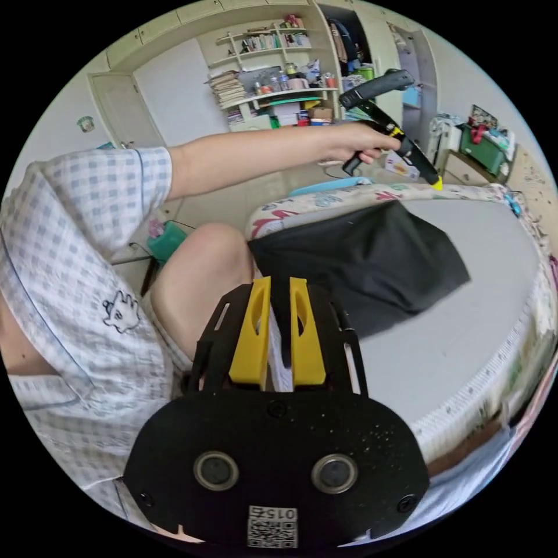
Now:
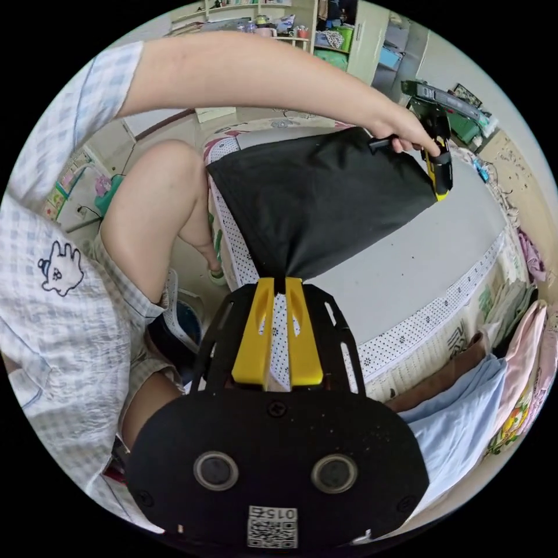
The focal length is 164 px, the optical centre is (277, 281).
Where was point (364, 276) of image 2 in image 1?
[386, 379]
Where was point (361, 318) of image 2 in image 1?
hidden
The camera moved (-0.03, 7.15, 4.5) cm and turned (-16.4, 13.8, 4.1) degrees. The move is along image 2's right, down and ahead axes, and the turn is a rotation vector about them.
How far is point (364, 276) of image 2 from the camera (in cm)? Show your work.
Match in image 1: (386, 379)
Lens distortion: too large to triangulate
Depth by eye ≈ 18.6 cm
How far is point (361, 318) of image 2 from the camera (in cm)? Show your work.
Match in image 1: hidden, so can't triangulate
Depth by eye ≈ 17.5 cm
